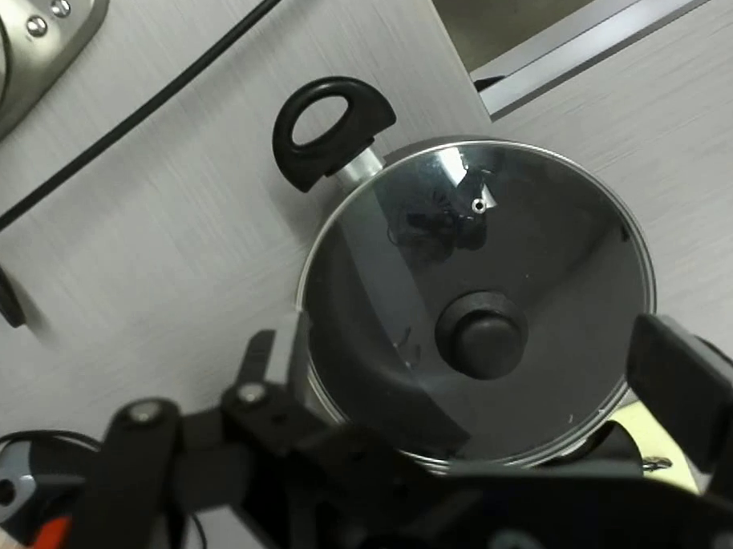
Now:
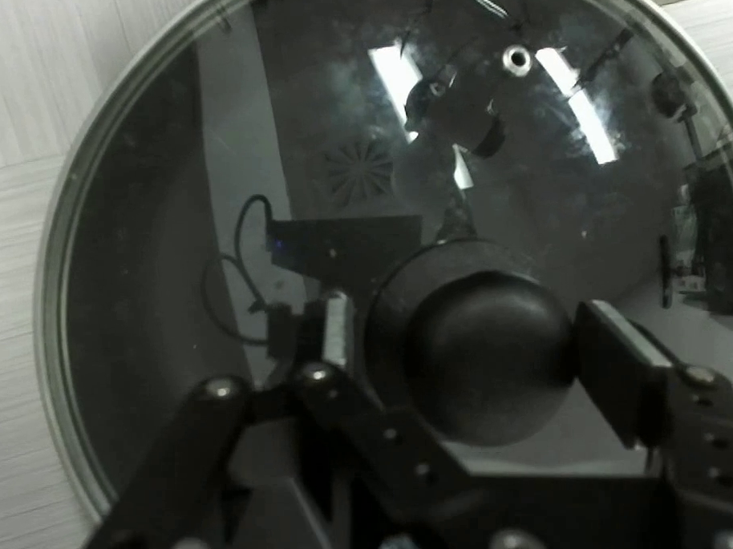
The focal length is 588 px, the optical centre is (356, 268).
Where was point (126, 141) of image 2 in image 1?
[319, 275]
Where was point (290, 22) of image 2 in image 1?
[376, 209]
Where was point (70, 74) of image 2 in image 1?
[262, 207]
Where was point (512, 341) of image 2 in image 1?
[498, 341]
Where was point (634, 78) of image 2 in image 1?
[549, 190]
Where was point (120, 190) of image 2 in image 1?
[321, 294]
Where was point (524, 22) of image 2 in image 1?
[484, 184]
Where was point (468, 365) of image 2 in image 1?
[482, 354]
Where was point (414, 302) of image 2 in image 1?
[455, 330]
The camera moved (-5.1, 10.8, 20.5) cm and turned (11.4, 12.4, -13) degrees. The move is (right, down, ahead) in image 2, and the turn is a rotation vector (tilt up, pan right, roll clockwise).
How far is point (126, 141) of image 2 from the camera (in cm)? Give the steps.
In image 1: (319, 275)
Lens distortion: small
Corrected for the turn = (319, 275) rotated by (-11.4, -12.4, 13) degrees = (171, 372)
Disparity in y = 372 − 141 = 231 px
Pixels from centre = 372 − 268 = 104 px
Depth = (focal length × move down − pixels from centre × move ahead) / disparity = (588 × 10.8 − 104 × 20.5) / 231 = (6350.4 − 2132) / 231 = 4218.4 / 231 = 18.3 cm
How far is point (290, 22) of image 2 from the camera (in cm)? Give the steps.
In image 1: (376, 209)
Lens distortion: small
Corrected for the turn = (376, 209) rotated by (-11.4, -12.4, 13) degrees = (248, 317)
Disparity in y = 317 − 22 = 295 px
Pixels from centre = 317 − 268 = 49 px
Depth = (focal length × move down − pixels from centre × move ahead) / disparity = (588 × 10.8 − 49 × 20.5) / 295 = (6350.4 − 1004.5) / 295 = 5345.9 / 295 = 18.1 cm
